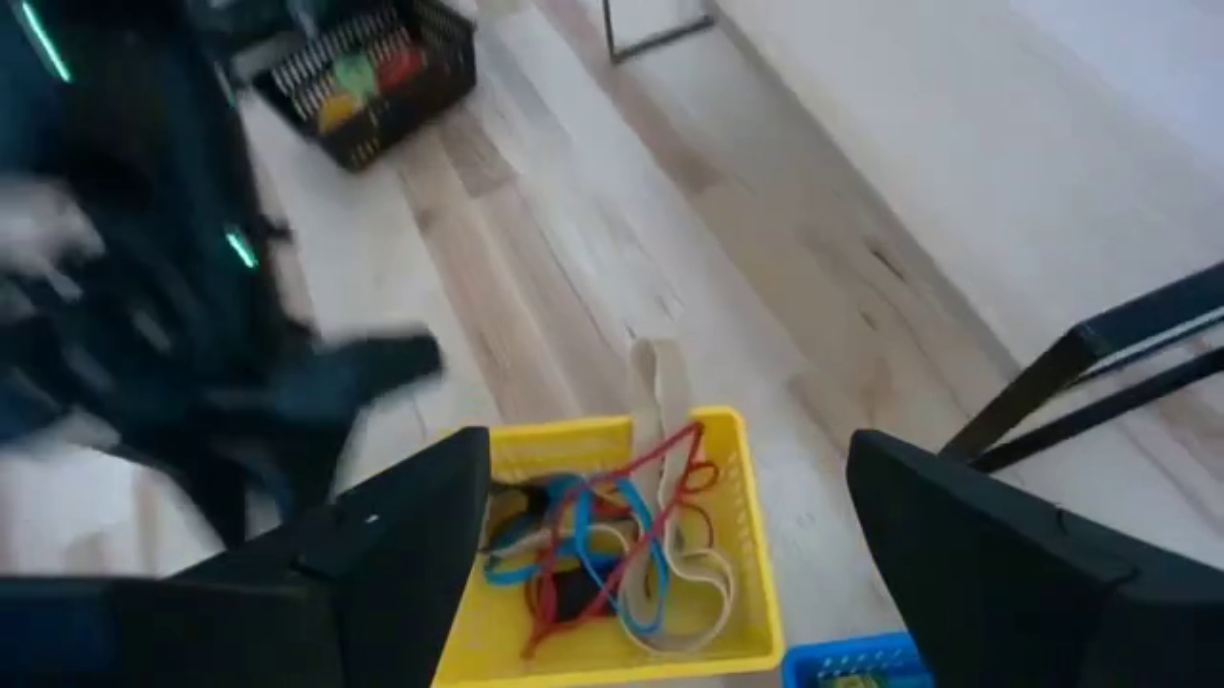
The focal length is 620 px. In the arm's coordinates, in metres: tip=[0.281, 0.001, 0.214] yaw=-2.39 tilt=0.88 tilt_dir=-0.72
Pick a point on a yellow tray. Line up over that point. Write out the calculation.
Yellow tray: pixel (588, 656)
Spot straight below the gripper: (692, 605)
Offset right in the image ≈ -0.051 m
Offset up in the image ≈ -0.021 m
Image right, in the arm's axes = (cos(yaw), sin(yaw)) = (cos(-2.39), sin(-2.39)) = (-0.731, -0.683)
Image up, in the arm's axes = (-sin(yaw), cos(yaw)) = (0.683, -0.731)
Move = offset right · image right + offset up · image up = -0.051 · (-0.731, -0.683) + (-0.021) · (0.683, -0.731) = (0.023, 0.050) m
New position = tip + move = (0.281, 0.001) + (0.023, 0.050) = (0.304, 0.051) m
Distance to move = √(0.023² + 0.050²) = 0.055 m
Lined up before moving (within 0.02 m)? 0.055 ≥ 0.02, so no
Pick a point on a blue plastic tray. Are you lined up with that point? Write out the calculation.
Blue plastic tray: pixel (876, 656)
Spot straight below the gripper: (692, 605)
Offset right in the image ≈ 0.072 m
Offset up in the image ≈ -0.024 m
Image right, in the arm's axes = (cos(yaw), sin(yaw)) = (cos(-2.39), sin(-2.39)) = (-0.731, -0.683)
Image up, in the arm's axes = (-sin(yaw), cos(yaw)) = (0.683, -0.731)
Move = offset right · image right + offset up · image up = 0.072 · (-0.731, -0.683) + (-0.024) · (0.683, -0.731) = (-0.069, -0.032) m
New position = tip + move = (0.281, 0.001) + (-0.069, -0.032) = (0.212, -0.031) m
Distance to move = √((-0.069)² + (-0.032)²) = 0.076 m
Lined up (within 0.02 m)? 0.076 ≥ 0.02, so no
